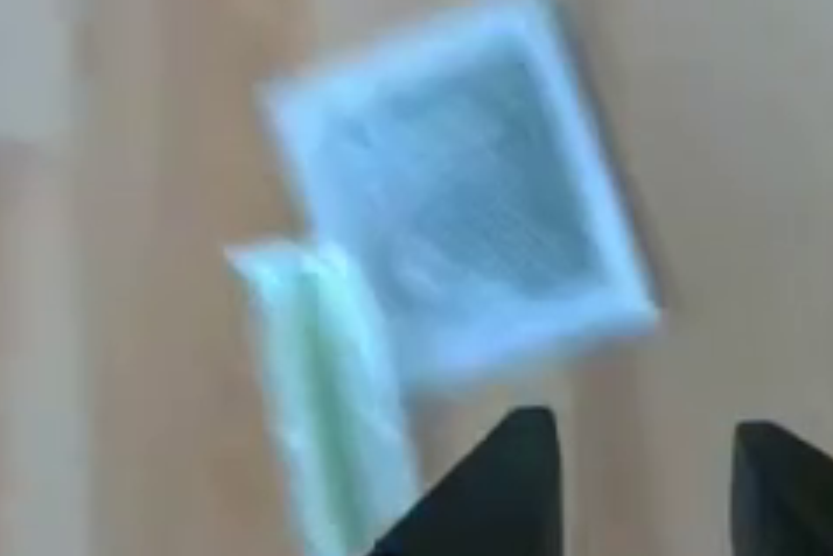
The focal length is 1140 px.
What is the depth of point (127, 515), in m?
0.207
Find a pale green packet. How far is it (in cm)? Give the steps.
Pixel: (327, 375)
Opposite edges: (272, 419), (402, 389)
Size in pixels = √((402 − 272)² + (419 − 389)²) = 133 px
Real size ≈ 2.4 cm
Distance = focal length × real size ÷ size in pixels = 1140 × 2.4 ÷ 133 = 20.6 cm
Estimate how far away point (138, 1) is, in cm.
19.5
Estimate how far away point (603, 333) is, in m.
0.190
